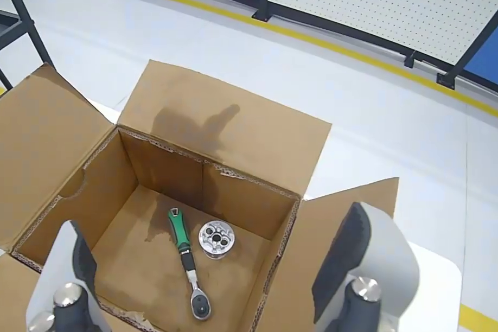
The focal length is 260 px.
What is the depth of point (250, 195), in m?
0.40
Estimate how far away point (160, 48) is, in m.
1.80
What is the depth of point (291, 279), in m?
0.29
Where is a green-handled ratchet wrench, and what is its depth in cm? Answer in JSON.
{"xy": [186, 264], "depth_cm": 43.5}
